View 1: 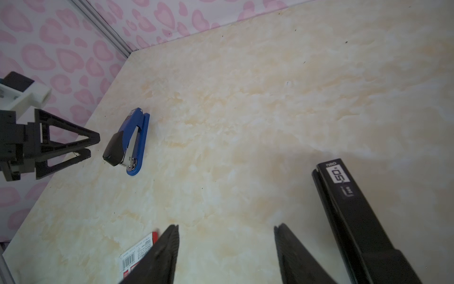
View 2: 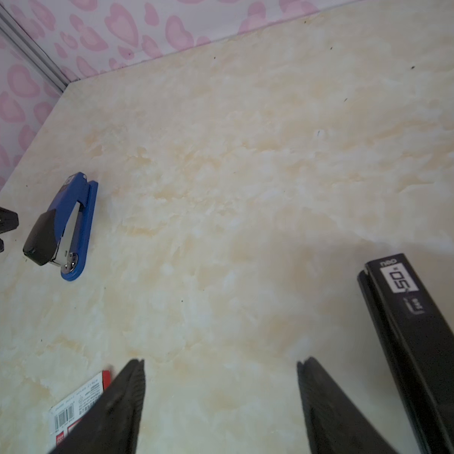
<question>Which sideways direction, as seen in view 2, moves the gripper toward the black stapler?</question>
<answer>Right</answer>
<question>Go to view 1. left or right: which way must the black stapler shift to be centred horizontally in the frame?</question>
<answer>Left</answer>
